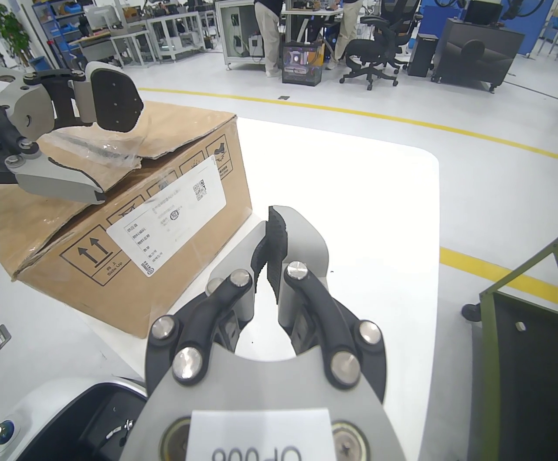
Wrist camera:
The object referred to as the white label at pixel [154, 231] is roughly 126 mm long.
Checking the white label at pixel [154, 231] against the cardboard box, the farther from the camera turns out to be the white label.
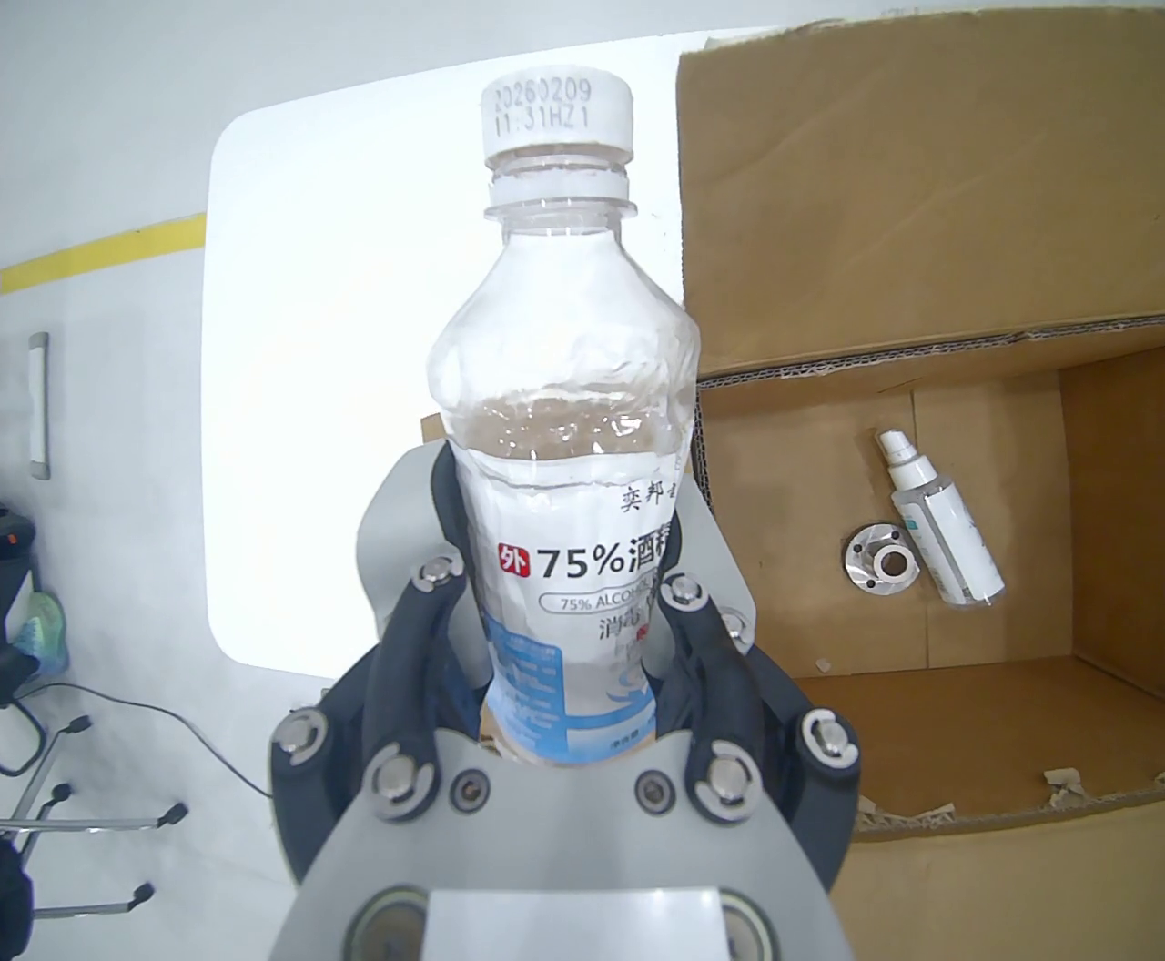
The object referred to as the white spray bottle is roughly 136 mm long.
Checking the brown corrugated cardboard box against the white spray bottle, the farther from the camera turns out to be the white spray bottle.
